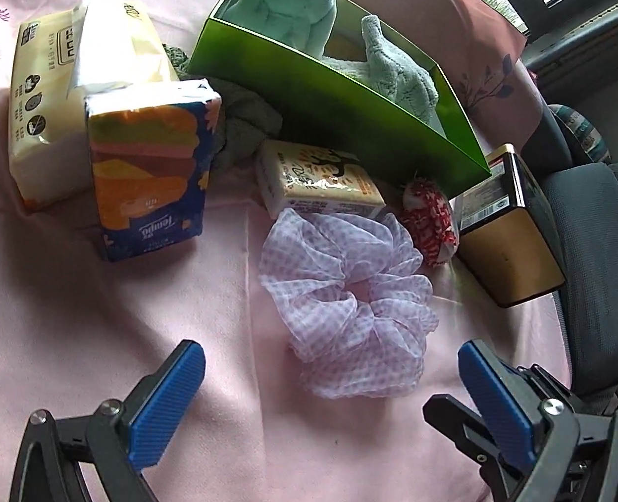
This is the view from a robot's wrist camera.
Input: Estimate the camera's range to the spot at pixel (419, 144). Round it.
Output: 21 centimeters.
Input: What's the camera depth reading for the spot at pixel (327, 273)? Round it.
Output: 14 centimeters.
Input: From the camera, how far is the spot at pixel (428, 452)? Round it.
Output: 17 centimeters.
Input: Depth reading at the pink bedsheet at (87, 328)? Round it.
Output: 10 centimeters.
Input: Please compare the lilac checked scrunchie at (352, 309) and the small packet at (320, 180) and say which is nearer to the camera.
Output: The lilac checked scrunchie.
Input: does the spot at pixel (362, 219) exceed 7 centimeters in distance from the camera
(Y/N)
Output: Y.
